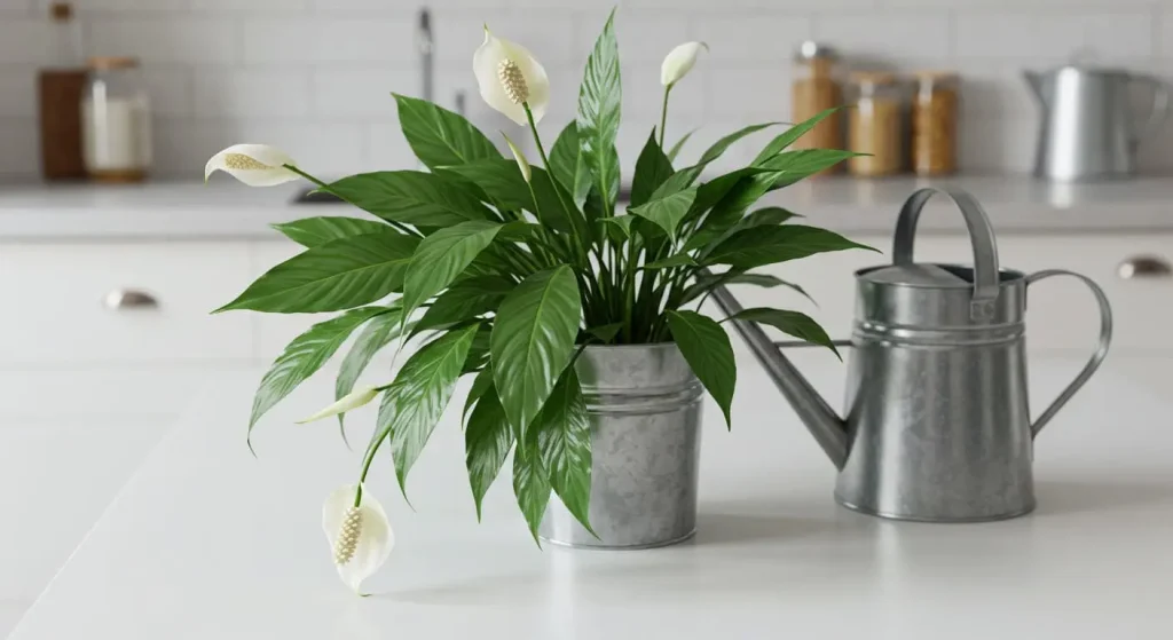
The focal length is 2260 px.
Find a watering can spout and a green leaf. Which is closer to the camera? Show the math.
Watering can spout: at (792, 385), depth ≈ 167.3 cm
Green leaf: at (333, 276), depth ≈ 151.2 cm
Compare the depths: 151.2 < 167.3
Answer: green leaf
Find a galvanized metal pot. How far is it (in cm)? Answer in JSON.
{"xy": [637, 449], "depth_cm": 157.7}
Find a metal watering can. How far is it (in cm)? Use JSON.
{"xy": [931, 381], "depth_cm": 163.7}
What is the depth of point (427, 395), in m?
1.494
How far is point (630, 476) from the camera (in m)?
1.582
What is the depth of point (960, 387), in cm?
163.7
